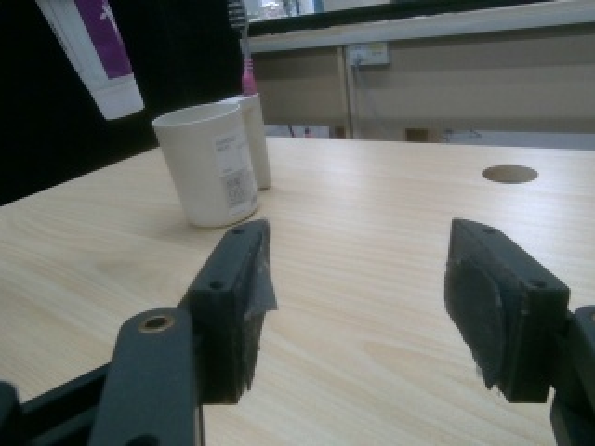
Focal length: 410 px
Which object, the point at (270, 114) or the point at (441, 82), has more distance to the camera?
the point at (270, 114)
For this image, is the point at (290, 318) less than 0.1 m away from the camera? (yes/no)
no
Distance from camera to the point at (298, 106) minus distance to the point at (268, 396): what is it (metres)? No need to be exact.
1.7 m
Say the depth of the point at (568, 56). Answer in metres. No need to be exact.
1.3 m
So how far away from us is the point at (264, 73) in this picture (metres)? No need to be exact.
1.9 m
